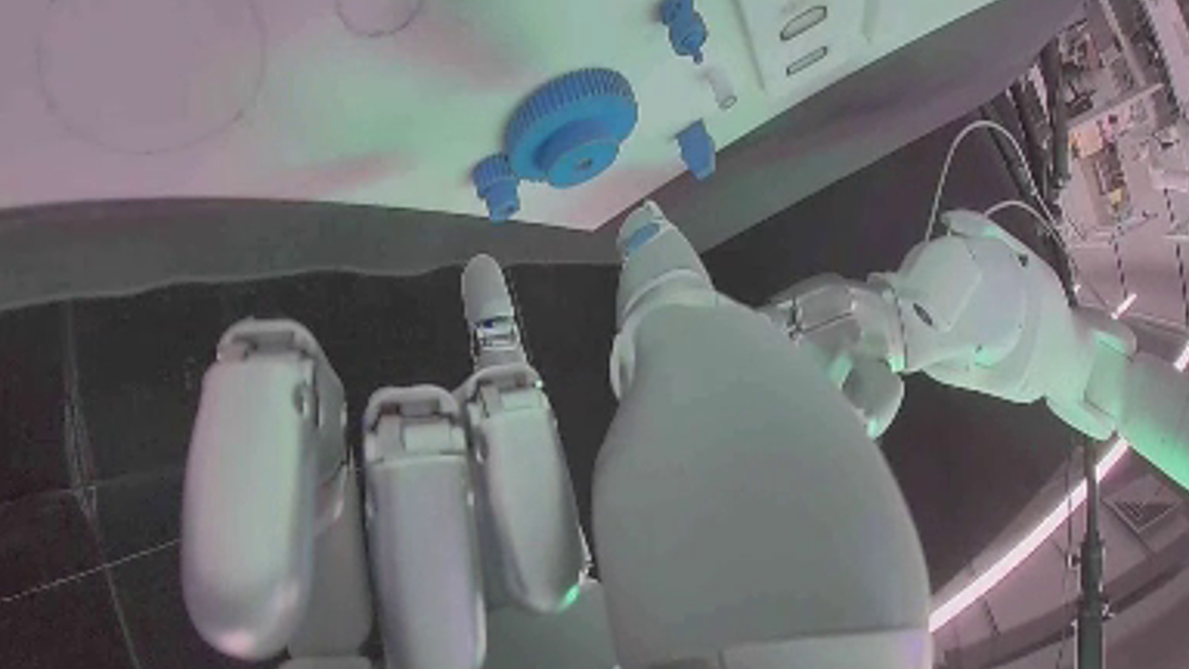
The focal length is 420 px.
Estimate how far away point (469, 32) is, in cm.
10.9
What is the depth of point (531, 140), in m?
0.155
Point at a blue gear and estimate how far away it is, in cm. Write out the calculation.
Pixel: (571, 128)
Edge pixels: (521, 178), (620, 79)
Size in the image = √((620 - 521)² + (178 - 79)²) = 140 px
Physical size ≈ 5.3 cm
Depth = focal length × physical size / size in the image = 420 × 5.3 / 140 = 15.9 cm
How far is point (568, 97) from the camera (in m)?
0.145
